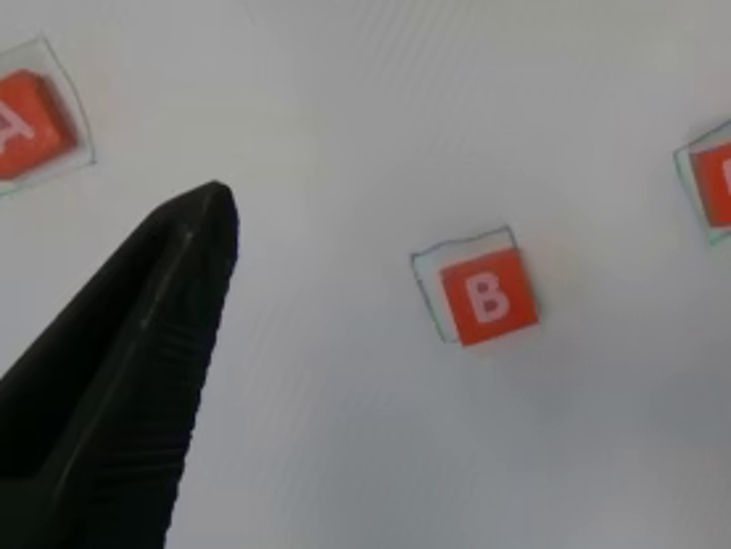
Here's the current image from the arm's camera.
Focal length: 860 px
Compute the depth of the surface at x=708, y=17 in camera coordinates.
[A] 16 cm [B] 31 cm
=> [B] 31 cm
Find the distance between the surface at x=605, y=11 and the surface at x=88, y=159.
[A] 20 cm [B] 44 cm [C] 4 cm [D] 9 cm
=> [A] 20 cm
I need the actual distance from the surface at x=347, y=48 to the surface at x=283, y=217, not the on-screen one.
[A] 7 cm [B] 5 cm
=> [A] 7 cm
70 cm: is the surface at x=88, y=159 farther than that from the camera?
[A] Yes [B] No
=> [B] No
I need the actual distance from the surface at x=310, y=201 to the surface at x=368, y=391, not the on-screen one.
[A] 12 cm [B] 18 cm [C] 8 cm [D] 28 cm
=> [C] 8 cm
